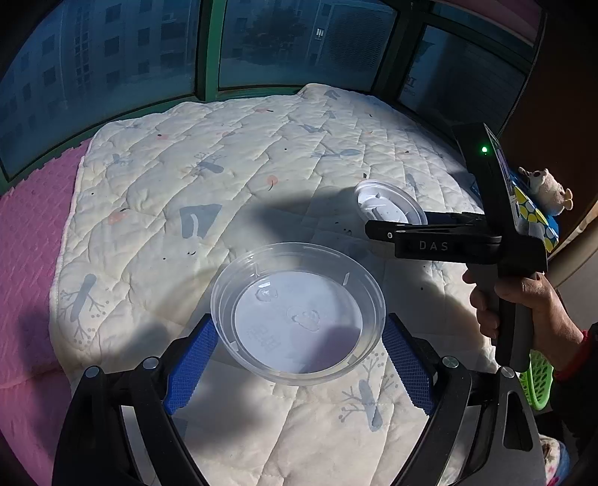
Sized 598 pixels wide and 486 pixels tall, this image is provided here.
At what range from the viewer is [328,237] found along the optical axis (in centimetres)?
22.4

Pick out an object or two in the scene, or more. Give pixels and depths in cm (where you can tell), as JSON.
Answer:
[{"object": "cream quilt", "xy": [224, 168], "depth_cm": 26.2}, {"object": "green basket", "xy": [538, 381]}, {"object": "clear round plastic container", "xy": [299, 322]}, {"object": "small plush toy", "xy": [549, 187]}, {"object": "pink foam mat", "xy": [30, 232]}, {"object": "white lid", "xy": [389, 209], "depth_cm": 26.5}]

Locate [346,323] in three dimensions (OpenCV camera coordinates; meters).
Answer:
(0.028, 0.041, 0.129)

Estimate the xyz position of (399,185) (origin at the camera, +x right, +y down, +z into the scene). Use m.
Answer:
(0.152, -0.102, 0.311)

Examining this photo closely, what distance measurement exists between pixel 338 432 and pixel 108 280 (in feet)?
0.71

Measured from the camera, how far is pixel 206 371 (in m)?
0.14

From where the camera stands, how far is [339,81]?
0.58 metres

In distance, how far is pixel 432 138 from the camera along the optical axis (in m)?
0.53

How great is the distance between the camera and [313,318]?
0.426 feet

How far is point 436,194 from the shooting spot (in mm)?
324

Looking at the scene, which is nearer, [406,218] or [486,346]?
[486,346]

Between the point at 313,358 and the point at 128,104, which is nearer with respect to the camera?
the point at 313,358

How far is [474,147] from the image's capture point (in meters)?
0.11

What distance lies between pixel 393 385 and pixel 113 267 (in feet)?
0.84

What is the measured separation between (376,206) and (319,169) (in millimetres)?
93

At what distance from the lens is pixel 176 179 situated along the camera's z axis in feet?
0.78

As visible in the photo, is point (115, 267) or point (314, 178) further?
point (314, 178)

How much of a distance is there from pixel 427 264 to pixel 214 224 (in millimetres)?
228
